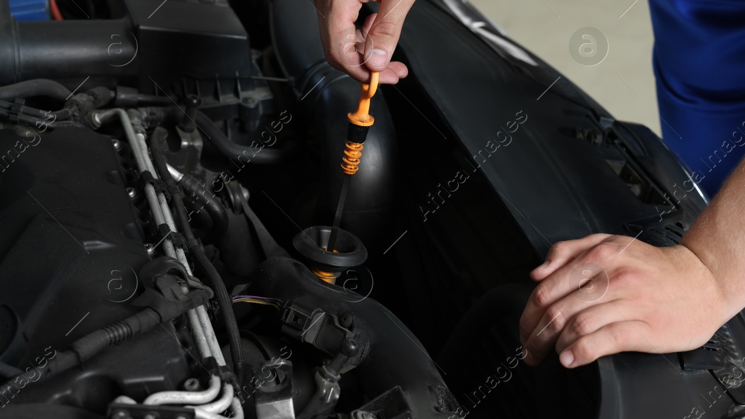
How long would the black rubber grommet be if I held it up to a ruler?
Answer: It measures roughly 6 cm.
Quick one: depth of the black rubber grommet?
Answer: Roughly 91 cm from the viewpoint.
